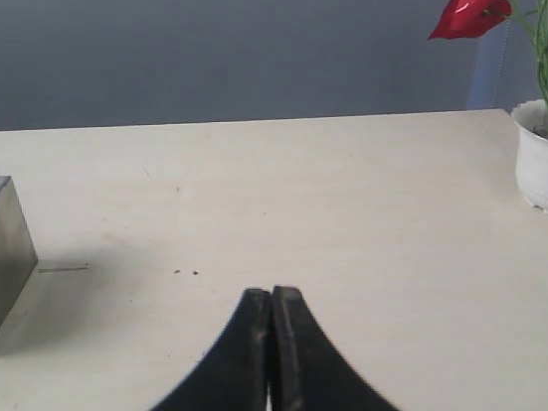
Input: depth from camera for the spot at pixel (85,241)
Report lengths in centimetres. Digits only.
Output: 46.0
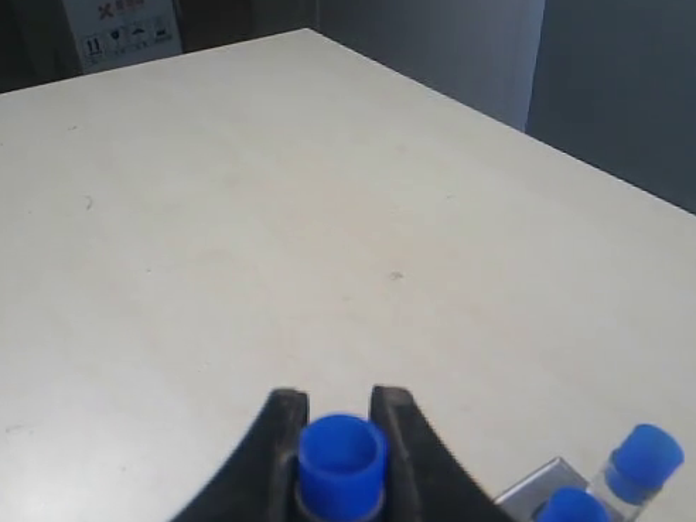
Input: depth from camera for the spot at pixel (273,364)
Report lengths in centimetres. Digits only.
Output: 34.3
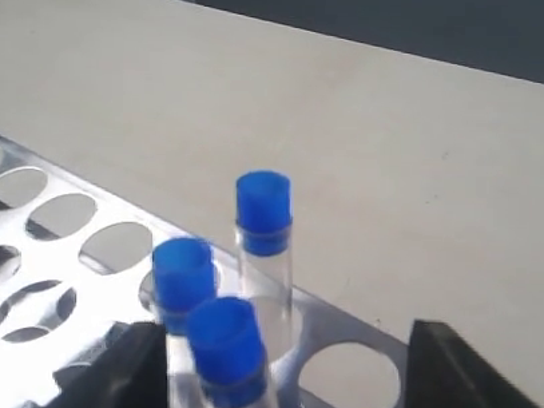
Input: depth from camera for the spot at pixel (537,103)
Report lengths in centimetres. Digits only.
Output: 38.2
